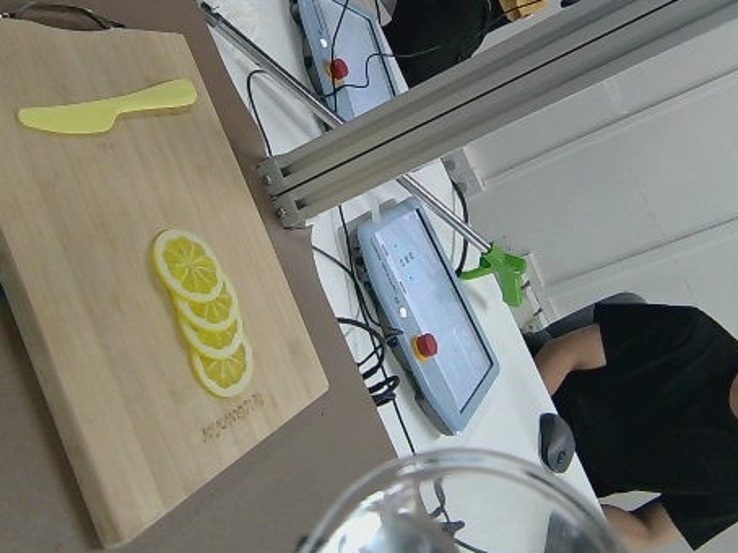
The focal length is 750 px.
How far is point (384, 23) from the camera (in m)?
1.573
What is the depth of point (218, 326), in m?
0.528
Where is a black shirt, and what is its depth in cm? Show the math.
Pixel: (654, 425)
Opposite edges: (633, 490), (722, 329)
Span in the image = sqrt((722 - 633)**2 + (490 - 329)**2) = 184 px
Physical span ~ 39.8 cm
Distance from the camera = focal length * physical span / span in the image = 750 * 39.8 / 184 = 162.2 cm
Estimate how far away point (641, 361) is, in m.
1.616
